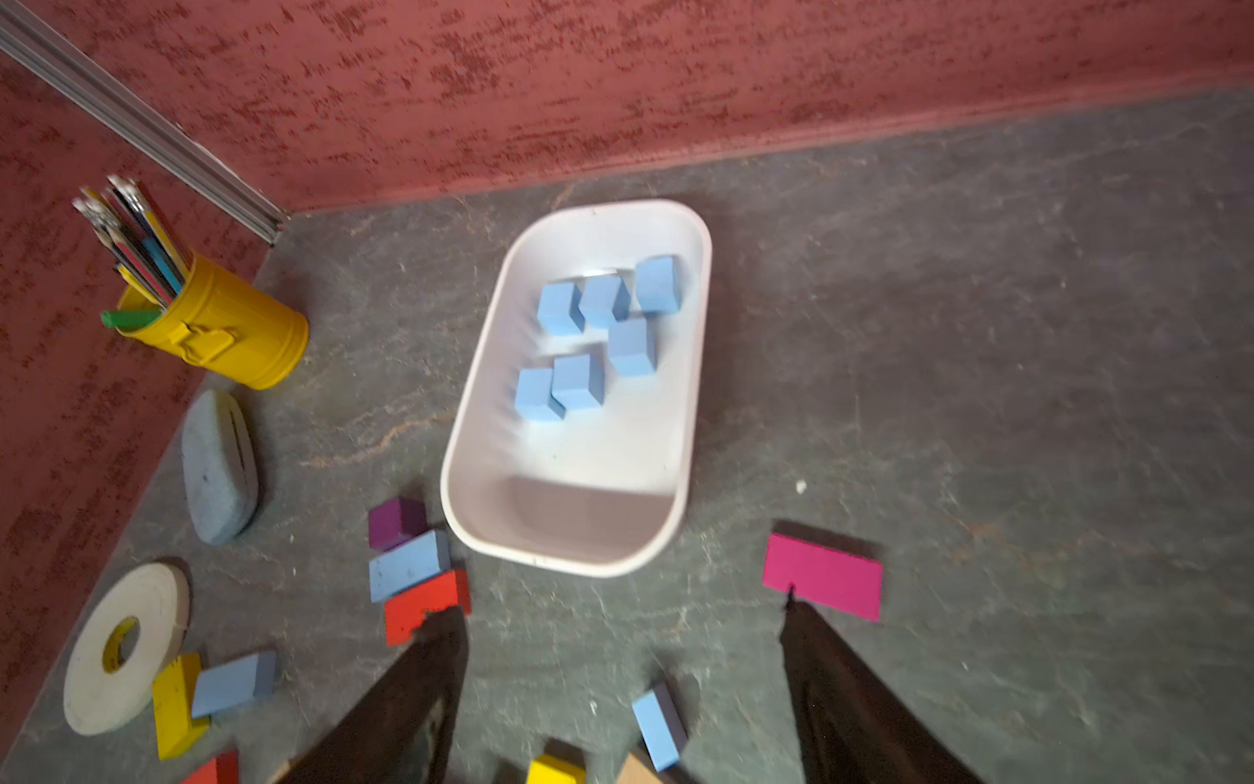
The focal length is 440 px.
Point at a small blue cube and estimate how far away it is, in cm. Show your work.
Position in the image: (577, 371)
Endpoints: (578, 355), (578, 409)
Apparent span = 409 - 355 = 54 px
Actual span ≈ 3.9 cm
Depth = focal length · actual span / apparent span = 440 · 3.9 / 54 = 31.8 cm
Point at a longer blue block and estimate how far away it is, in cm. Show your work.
Position in the image: (415, 562)
Endpoints: (370, 584), (447, 546)
Apparent span = √((447 - 370)² + (584 - 546)²) = 86 px
Actual span ≈ 6.5 cm
Depth = focal length · actual span / apparent span = 440 · 6.5 / 86 = 33.3 cm
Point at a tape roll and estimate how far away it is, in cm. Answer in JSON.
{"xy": [106, 684], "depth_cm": 37.7}
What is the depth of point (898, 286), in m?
0.315
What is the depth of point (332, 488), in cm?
40.0
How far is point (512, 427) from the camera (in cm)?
35.0
